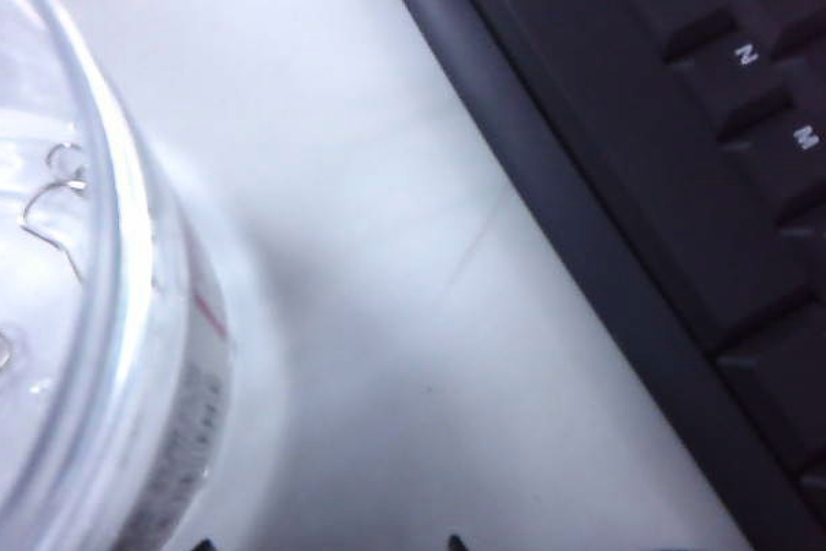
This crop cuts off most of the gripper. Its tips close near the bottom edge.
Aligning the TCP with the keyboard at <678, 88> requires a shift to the right.
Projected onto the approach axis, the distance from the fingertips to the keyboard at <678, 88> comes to 62 mm.
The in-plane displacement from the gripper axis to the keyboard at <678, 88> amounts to 61 mm right and 55 mm up.
